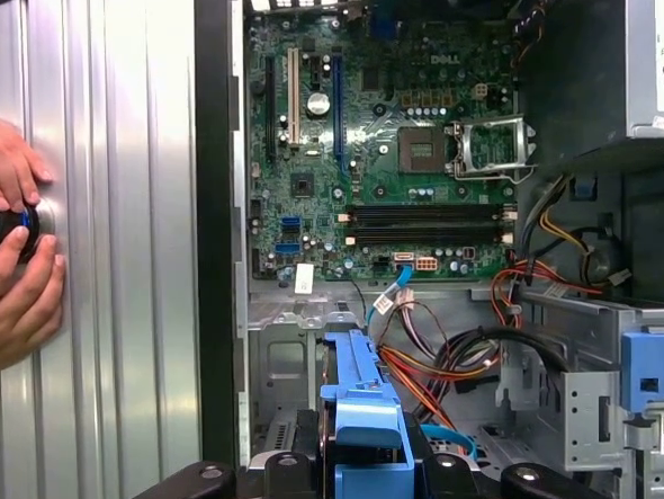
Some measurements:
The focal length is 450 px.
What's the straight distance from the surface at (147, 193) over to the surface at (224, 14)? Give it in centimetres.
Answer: The real-world distance between the surface at (147, 193) and the surface at (224, 14) is approximately 22.2 centimetres.
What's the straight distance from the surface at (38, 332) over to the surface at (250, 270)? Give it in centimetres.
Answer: The real-world distance between the surface at (38, 332) and the surface at (250, 270) is approximately 20.5 centimetres.
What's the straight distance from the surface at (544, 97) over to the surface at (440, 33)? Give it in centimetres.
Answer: The real-world distance between the surface at (544, 97) and the surface at (440, 33) is approximately 11.3 centimetres.
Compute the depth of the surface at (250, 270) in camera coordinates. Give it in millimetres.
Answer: The z-distance from the camera to the surface at (250, 270) is 408 millimetres.
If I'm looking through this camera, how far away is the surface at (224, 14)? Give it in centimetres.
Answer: Along the camera's viewing axis, the surface at (224, 14) is 25.5 centimetres out.
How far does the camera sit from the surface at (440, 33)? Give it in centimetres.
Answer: From the lens, the surface at (440, 33) is about 41.3 centimetres away.
